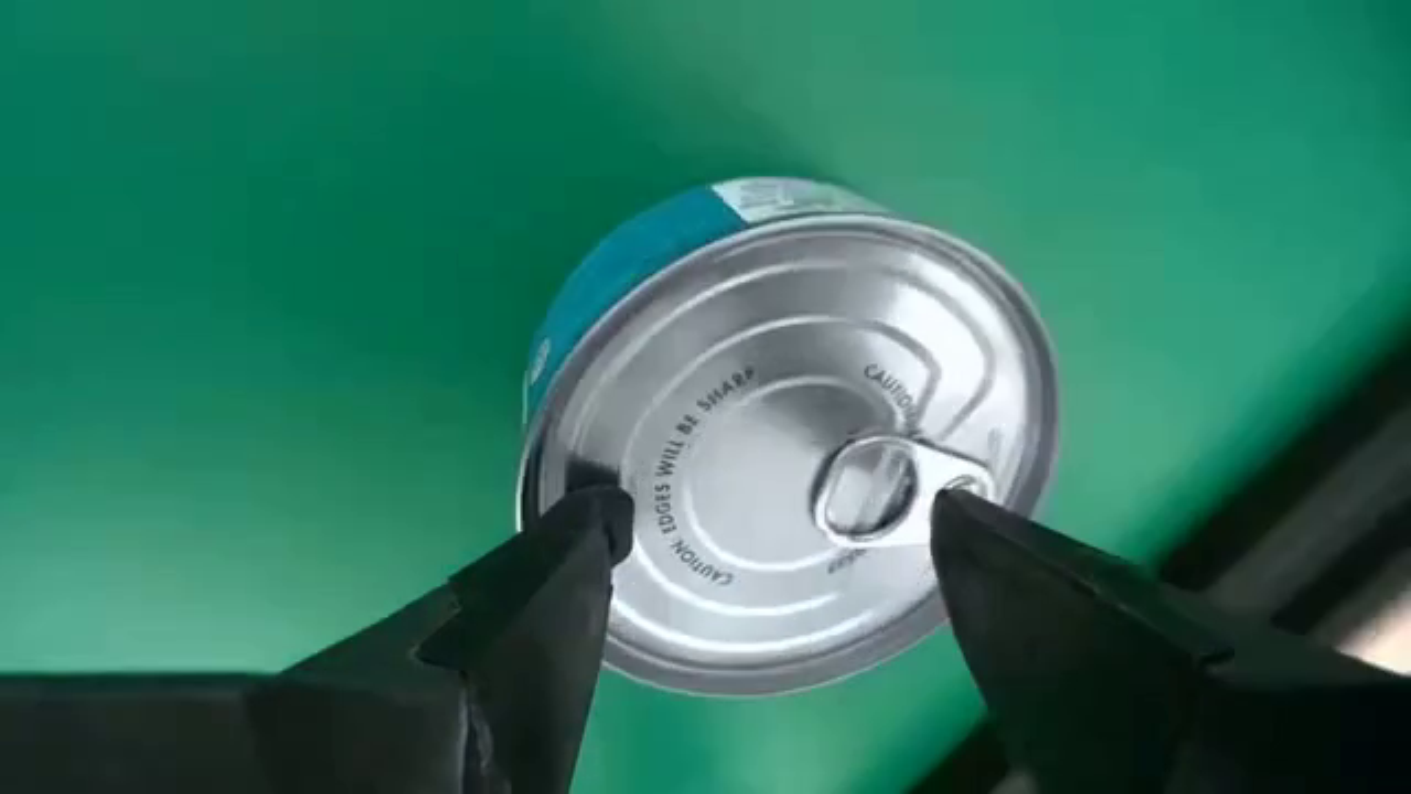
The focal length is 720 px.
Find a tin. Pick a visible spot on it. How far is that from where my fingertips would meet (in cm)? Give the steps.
Where the fingertips would meet: pixel (779, 525), depth ≈ 10.9 cm
Tin: pixel (777, 323), depth ≈ 10.6 cm
Forward = object depth − fingertip depth = 10.6 − 10.9 = -0.3 cm
Right of the fingertips ≈ -0.1 cm
Down from the fingertips ≈ -3.0 cm
Distance = √(forward² + right² + down²) = √((-0.3)² + (-0.1)² + (-3.0)²) = 3.0 cm
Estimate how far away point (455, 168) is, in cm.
10.9
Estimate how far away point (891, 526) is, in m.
0.125
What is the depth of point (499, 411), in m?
0.127
